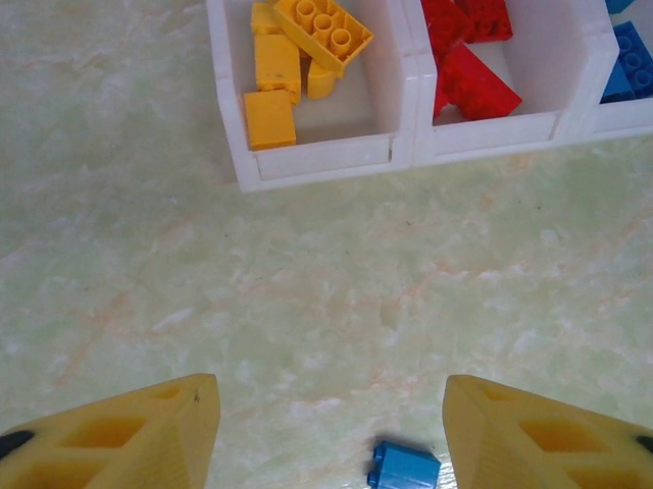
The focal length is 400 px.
<question>If a vertical line is drawn on the image halfway between the orange-yellow plastic brick at (268,109) and the red lego at (472,87), is the red lego at (472,87) to its left or right? Format: JSON</question>
<answer>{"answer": "right"}</answer>
<question>Is the left half of the image free of the red lego at (472,87)? Format: JSON</question>
<answer>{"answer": "yes"}</answer>
<question>If the orange-yellow plastic brick at (268,109) rolls and bumps the blue lego at (402,468), does the blue lego at (402,468) get pushed left or right as the camera sees it? Format: JSON</question>
<answer>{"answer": "right"}</answer>
